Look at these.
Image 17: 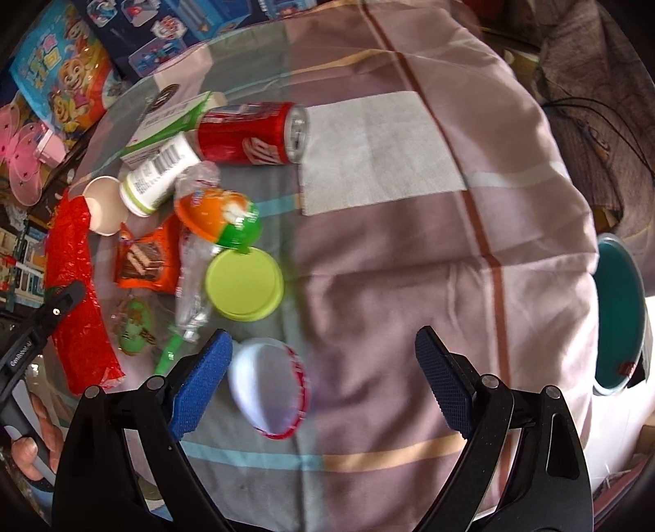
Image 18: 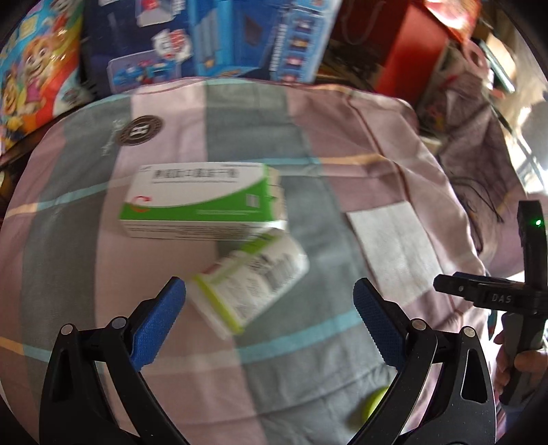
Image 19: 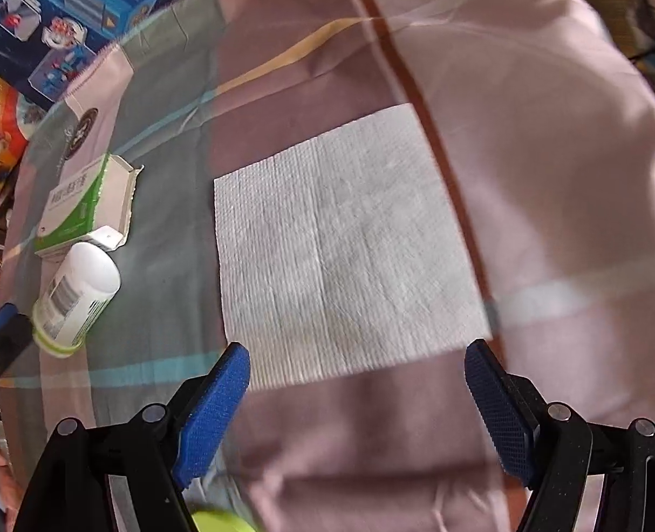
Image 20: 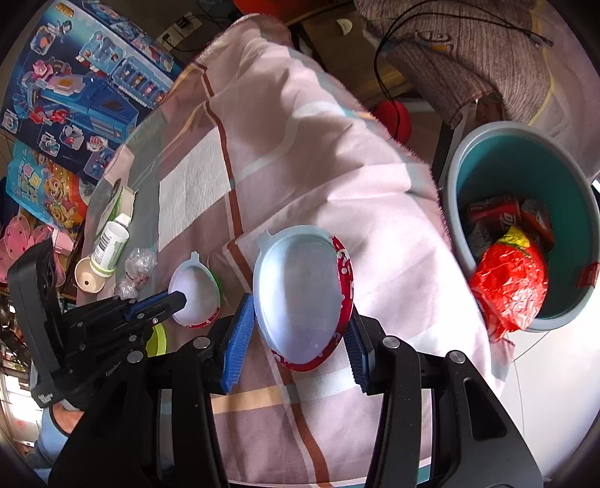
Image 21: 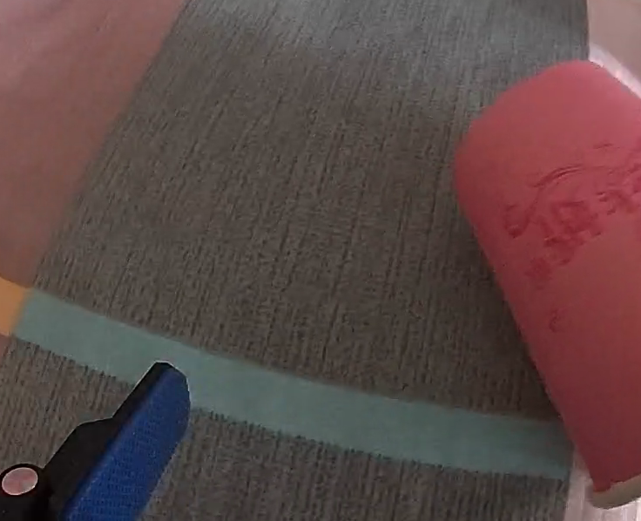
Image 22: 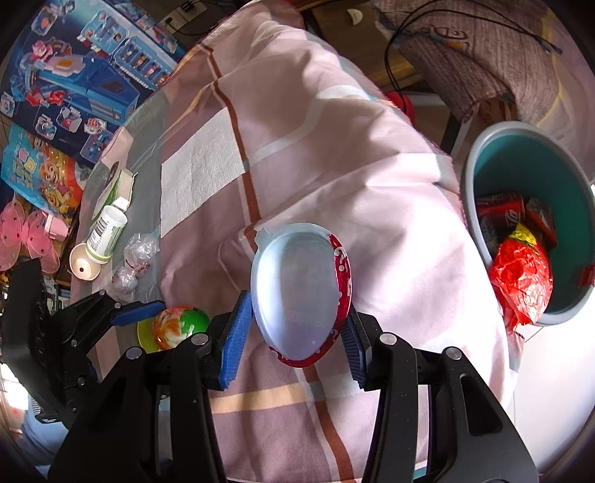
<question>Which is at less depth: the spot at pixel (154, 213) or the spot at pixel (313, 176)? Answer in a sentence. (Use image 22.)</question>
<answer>The spot at pixel (313, 176) is nearer.</answer>
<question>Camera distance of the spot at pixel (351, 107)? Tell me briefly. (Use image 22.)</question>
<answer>Depth: 14.4 cm.</answer>
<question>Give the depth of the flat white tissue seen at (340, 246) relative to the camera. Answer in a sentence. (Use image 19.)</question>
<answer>That's 16.7 cm.</answer>
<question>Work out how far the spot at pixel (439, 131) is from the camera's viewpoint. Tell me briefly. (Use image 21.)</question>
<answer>About 16.5 cm.</answer>
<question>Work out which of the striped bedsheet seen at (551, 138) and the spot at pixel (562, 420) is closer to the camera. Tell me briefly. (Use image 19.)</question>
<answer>The spot at pixel (562, 420), I think.</answer>
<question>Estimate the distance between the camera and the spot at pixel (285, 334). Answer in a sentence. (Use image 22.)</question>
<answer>I'd say 11.0 cm.</answer>
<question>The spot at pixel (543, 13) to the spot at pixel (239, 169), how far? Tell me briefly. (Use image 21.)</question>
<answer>Approximately 14.0 cm.</answer>
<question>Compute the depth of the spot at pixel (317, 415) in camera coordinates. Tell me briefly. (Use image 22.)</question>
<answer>11.8 cm.</answer>
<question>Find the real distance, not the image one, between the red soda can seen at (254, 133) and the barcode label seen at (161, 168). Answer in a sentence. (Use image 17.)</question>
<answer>It comes to 10.1 cm.</answer>
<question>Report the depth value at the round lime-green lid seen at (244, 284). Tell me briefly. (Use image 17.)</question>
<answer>Looks like 17.1 cm.</answer>
